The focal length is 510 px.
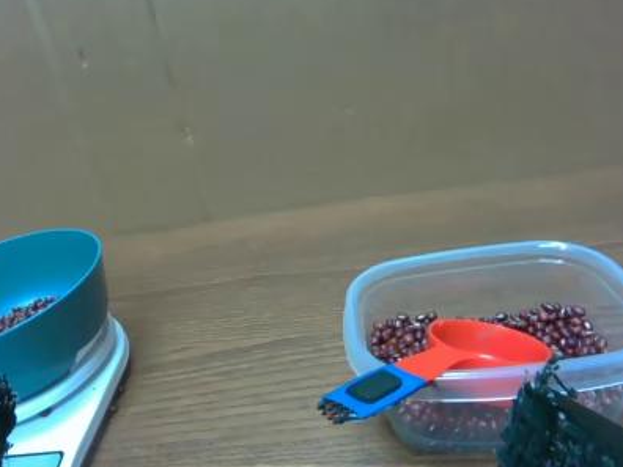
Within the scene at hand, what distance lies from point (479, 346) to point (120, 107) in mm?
486

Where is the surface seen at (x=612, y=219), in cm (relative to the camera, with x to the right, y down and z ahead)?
(27.8, -1.4, 49.8)

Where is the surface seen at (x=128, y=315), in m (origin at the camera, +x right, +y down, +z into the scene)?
(-0.178, 0.079, 0.482)

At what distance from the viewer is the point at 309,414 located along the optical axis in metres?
0.34

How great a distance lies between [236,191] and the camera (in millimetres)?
634

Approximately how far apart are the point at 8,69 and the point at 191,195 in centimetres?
26.4

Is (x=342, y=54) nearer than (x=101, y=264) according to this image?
No

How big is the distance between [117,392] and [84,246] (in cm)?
12.0

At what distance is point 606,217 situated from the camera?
1.641 ft

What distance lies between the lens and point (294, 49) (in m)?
0.56

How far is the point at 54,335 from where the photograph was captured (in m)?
0.32

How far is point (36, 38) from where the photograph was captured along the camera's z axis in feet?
1.82

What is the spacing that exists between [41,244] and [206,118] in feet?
0.82

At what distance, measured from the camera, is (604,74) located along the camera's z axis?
0.56m

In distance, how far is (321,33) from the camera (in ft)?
1.79

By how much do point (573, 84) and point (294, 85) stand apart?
29.8 cm

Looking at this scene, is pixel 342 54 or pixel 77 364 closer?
pixel 77 364

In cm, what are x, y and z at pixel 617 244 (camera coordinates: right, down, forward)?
(26.1, 0.9, 46.1)

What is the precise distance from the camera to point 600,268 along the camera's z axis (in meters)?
0.32

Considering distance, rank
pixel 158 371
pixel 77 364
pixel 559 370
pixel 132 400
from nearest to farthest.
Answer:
pixel 559 370, pixel 77 364, pixel 132 400, pixel 158 371

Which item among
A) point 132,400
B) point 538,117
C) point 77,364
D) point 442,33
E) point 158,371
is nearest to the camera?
point 77,364

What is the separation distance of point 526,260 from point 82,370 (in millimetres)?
310
